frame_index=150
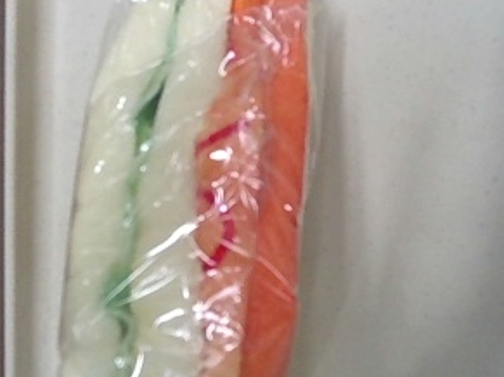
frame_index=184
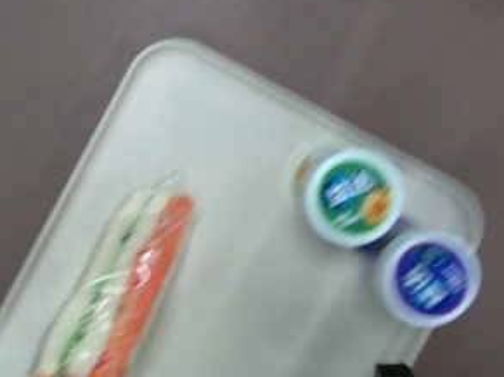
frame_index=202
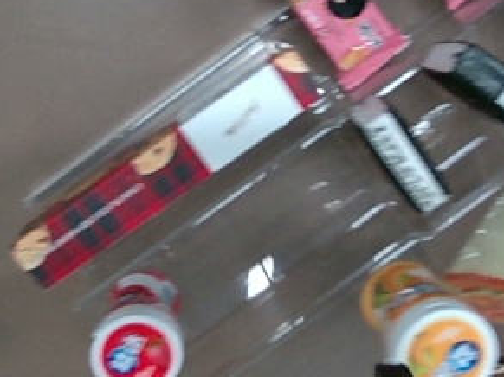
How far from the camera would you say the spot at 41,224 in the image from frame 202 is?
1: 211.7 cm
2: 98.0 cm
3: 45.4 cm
3
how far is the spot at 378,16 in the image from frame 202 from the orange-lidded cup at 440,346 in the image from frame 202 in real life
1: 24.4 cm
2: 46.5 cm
1
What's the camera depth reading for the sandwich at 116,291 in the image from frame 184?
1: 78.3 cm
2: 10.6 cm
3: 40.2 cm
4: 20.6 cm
3
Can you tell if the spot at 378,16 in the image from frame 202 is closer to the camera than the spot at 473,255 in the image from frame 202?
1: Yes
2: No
2
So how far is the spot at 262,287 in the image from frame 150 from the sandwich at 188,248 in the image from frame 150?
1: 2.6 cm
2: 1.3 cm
2
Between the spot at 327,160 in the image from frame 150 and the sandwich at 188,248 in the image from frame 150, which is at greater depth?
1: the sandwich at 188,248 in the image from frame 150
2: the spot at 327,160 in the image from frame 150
2
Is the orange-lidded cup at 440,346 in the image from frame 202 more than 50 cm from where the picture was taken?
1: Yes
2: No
2
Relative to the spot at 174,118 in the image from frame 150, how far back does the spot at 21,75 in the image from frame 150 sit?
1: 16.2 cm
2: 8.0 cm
2
